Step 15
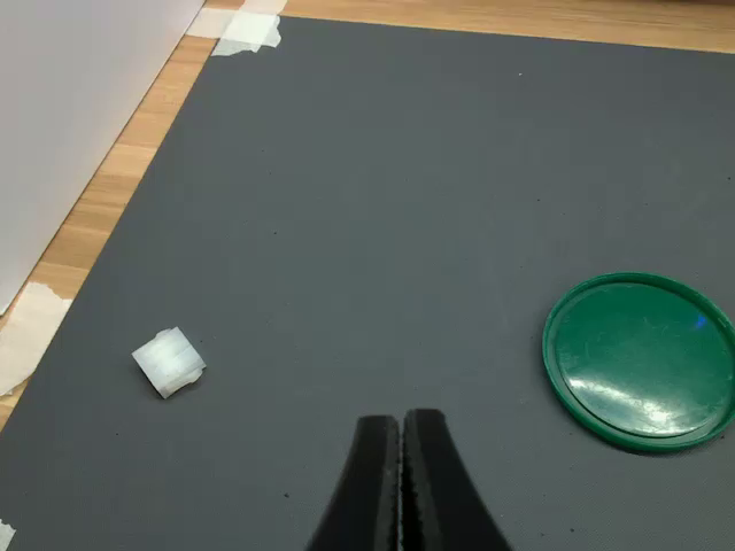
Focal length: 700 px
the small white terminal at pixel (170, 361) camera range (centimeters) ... 33.0
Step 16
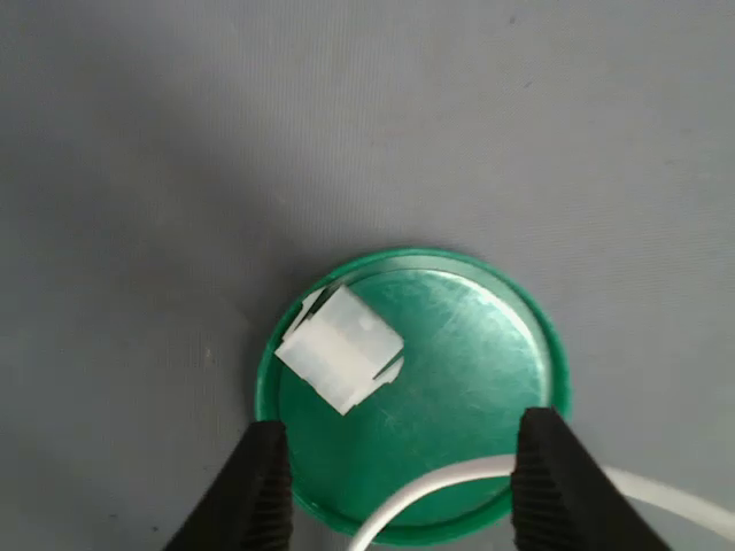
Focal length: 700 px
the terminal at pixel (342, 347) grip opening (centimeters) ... 3.1
